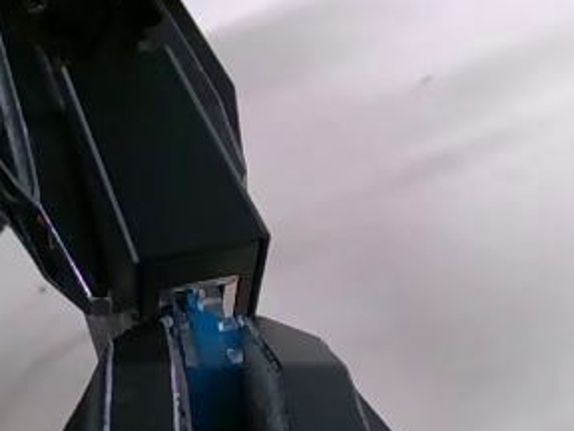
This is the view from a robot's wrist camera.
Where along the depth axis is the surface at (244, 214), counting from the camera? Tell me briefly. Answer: Roughly 109 mm from the viewpoint.
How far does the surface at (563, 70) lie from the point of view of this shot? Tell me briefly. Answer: Somewhere near 321 mm.
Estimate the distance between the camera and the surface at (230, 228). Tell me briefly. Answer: It's 107 mm away.
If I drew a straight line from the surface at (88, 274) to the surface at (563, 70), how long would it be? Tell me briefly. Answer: Roughly 257 mm in a straight line.
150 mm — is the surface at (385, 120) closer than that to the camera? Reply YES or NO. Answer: NO.
